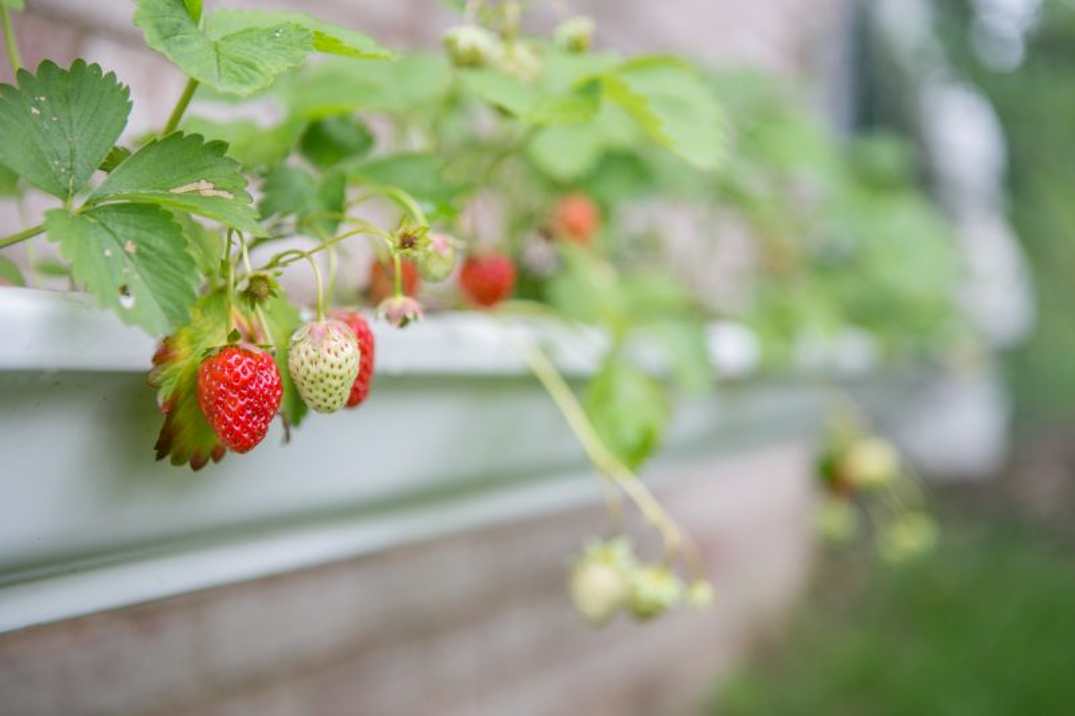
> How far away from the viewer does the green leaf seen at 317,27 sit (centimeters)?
43.7 centimeters
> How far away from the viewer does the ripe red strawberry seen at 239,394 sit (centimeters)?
40.7 centimeters
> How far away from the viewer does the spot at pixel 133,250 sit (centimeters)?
39.7 centimeters
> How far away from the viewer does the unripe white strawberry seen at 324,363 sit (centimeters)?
42.0 centimeters
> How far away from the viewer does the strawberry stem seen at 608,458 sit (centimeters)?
60.9 centimeters
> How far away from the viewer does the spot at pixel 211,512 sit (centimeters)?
48.0 centimeters
